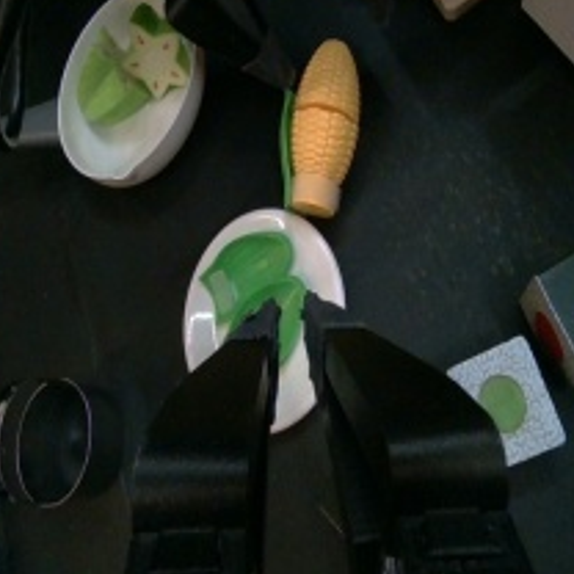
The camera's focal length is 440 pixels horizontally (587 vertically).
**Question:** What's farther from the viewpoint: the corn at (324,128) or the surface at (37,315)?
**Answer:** surface at (37,315)

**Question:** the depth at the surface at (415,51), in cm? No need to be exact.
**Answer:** 25

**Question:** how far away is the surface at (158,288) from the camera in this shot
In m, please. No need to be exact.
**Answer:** 0.27

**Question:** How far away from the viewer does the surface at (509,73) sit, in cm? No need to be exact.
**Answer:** 23

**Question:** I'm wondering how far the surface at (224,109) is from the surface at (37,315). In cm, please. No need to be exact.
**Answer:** 17

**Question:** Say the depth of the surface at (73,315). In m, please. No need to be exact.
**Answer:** 0.29

